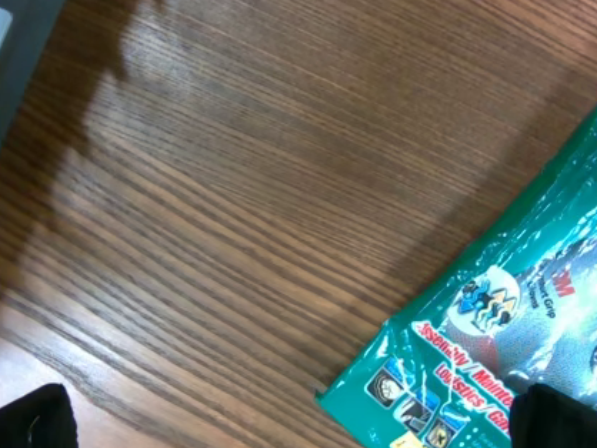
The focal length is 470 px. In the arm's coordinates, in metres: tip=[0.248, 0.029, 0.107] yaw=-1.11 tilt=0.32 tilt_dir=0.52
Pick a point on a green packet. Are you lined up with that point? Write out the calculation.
Green packet: pixel (592, 301)
Spot straight below the gripper: (303, 281)
Gap right in the image ≈ 0.126 m
Gap up in the image ≈ -0.003 m
Image right, in the arm's axes = (cos(yaw), sin(yaw)) = (cos(-1.11), sin(-1.11)) = (0.445, -0.896)
Image up, in the arm's axes = (-sin(yaw), cos(yaw)) = (0.896, 0.445)
Move = gap right × image right + gap up × image up = 0.126 × (0.445, -0.896) + (-0.003) × (0.896, 0.445) = (0.053, -0.114) m
Goal = tip + move = (0.248, 0.029) + (0.053, -0.114) = (0.301, -0.085) m
Length of the move = √(0.053² + (-0.114)²) = 0.126 m
Lined up (within 0.02 m)? 0.126 ≥ 0.02, so no
